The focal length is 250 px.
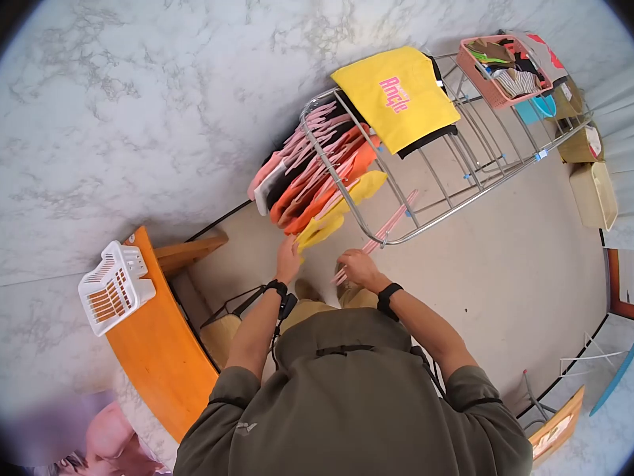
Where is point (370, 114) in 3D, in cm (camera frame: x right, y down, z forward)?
(13.8, -32.3, 57.0)

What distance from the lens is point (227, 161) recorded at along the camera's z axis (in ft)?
2.82

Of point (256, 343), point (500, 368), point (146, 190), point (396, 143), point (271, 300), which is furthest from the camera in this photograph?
point (500, 368)

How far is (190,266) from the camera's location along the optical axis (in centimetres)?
131.3

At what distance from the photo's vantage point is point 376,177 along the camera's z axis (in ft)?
2.77

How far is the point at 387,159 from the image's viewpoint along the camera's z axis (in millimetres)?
1315

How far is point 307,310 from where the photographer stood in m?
0.62

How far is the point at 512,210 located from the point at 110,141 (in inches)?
76.39

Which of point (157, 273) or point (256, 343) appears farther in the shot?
point (157, 273)

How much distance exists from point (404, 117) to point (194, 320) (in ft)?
5.19

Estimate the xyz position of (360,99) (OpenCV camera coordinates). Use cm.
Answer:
(11.3, -36.8, 56.5)

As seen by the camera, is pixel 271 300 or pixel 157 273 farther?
pixel 157 273

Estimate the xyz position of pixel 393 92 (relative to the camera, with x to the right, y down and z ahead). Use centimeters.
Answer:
(20.1, -39.2, 54.6)

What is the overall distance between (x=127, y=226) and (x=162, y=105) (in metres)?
0.59

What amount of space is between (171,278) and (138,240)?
770 millimetres

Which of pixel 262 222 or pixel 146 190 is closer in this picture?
pixel 146 190

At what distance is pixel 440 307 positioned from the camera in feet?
4.72

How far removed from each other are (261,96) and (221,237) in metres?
0.99

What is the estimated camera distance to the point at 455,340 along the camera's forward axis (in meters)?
0.34

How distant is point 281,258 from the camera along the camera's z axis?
2.054 ft

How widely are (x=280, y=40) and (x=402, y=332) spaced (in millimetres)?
710

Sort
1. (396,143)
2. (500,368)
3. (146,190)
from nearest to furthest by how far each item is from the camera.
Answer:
(396,143) → (146,190) → (500,368)

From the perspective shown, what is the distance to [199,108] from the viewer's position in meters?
0.51
